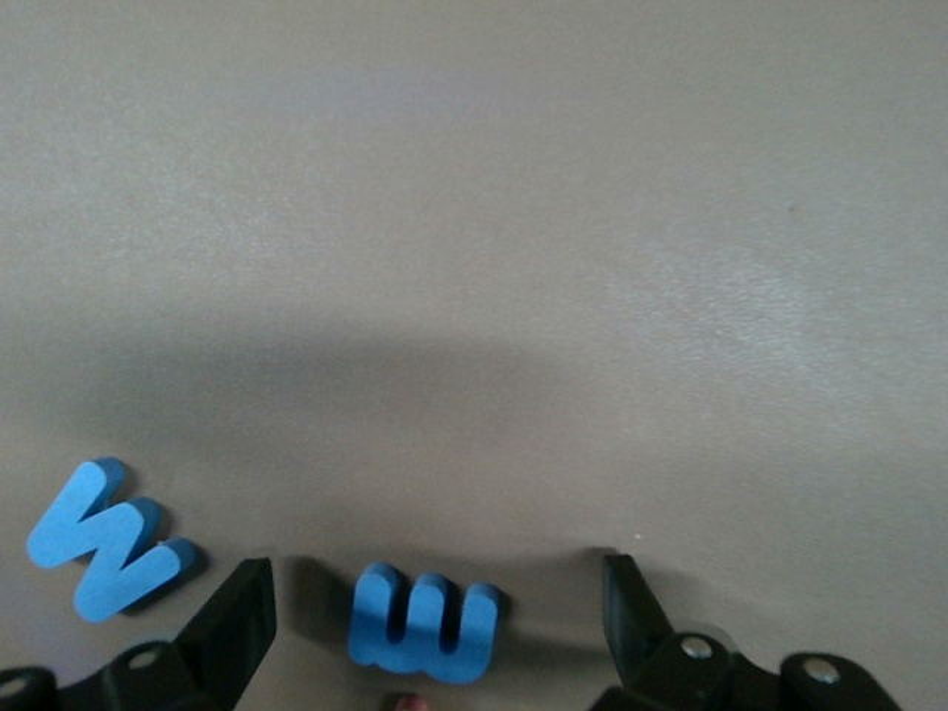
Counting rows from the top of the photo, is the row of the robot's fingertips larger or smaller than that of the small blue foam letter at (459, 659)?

smaller

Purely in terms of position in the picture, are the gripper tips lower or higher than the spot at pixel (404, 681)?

higher

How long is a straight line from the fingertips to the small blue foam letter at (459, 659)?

roughly 27 mm

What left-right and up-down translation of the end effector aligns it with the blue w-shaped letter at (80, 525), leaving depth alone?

left by 94 mm, up by 17 mm

